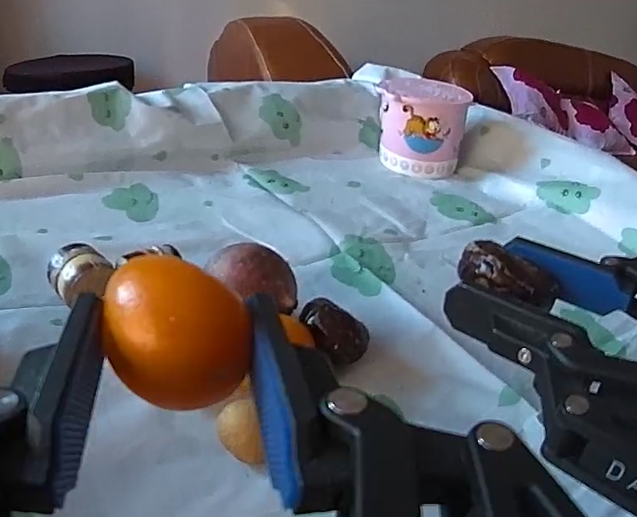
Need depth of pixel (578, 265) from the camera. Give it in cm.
It's about 17.8 centimetres away.
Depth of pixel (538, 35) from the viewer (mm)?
It's 2804 millimetres away.
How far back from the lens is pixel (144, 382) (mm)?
Close to 99 millimetres.
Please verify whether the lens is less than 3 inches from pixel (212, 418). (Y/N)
N
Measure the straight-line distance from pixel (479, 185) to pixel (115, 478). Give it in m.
Looks like 0.432 metres.
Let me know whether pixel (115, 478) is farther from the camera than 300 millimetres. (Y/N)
N
